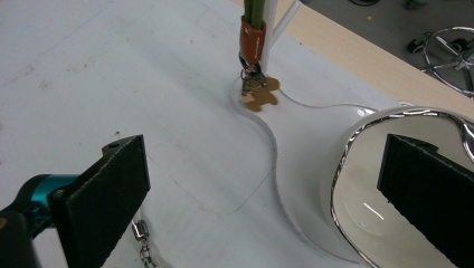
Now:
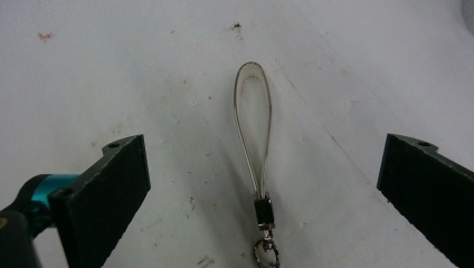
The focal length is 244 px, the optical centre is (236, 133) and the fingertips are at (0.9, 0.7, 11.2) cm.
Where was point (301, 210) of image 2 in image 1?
[163, 224]
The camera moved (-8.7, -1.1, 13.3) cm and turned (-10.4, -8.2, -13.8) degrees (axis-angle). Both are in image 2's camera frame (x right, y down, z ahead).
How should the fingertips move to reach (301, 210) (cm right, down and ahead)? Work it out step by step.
In image 1: (163, 224)
Lens distortion: small
Corrected for the turn = (163, 224) rotated by (10.4, 8.2, 13.8) degrees = (189, 160)
Disparity in x = 189 - 301 = -112 px
Pixels from centre = 189 - 236 = -47 px
Depth = (focal length × move right - pixels from centre × move ahead) / disparity = (244 × (-8.7) - (-47) × 13.3) / (-112) = (-2122.8 - (-625.1)) / (-112) = -1497.7 / (-112) = 13.4 cm
Right of the camera = (x - centre x) × depth / focal length = (301 - 236) × 13.4 / 244 = 3.6 cm
Down from the camera = (y - centre y) × depth / focal length = (210 - 133) × 13.4 / 244 = 4.2 cm
From the fingertips = (right, down, depth) - fingertips = (3.6, 4.2, 13.4) - (0.9, 0.7, 11.2) = (2.7, 3.5, 2.2) cm
Between the fingers? no
